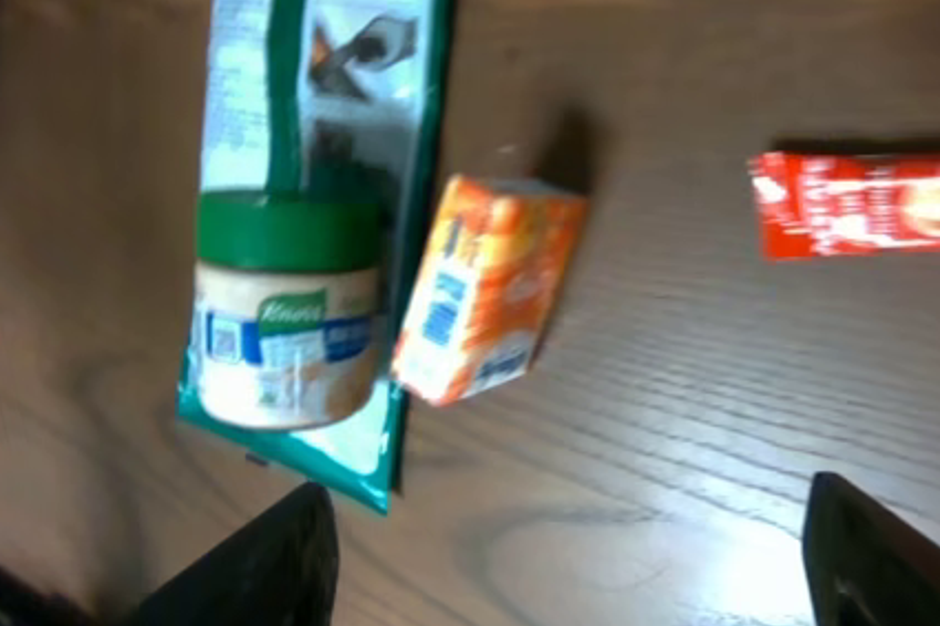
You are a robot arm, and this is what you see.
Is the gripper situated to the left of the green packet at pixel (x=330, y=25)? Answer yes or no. No
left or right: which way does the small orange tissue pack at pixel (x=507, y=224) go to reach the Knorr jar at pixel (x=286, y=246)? Left
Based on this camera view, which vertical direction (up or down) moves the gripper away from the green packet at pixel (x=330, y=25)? Down
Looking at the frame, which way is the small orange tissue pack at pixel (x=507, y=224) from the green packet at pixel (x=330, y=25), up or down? Down
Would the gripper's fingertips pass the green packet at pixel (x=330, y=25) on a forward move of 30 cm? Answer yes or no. Yes
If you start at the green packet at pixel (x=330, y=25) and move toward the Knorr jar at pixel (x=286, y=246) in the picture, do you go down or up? Down
